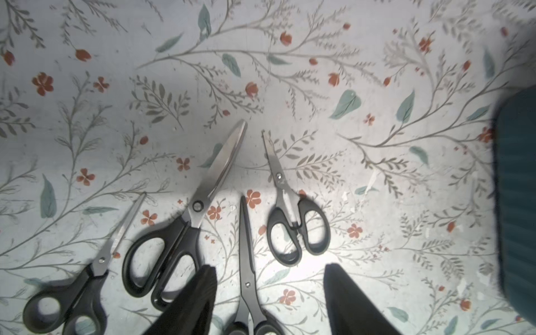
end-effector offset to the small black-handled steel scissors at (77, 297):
Left 6.4 in; down 3.0 in; forward 1.3 in
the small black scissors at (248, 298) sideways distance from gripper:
Left 0.7 in
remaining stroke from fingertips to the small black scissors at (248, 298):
1.7 in
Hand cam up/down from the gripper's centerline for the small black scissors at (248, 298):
Down
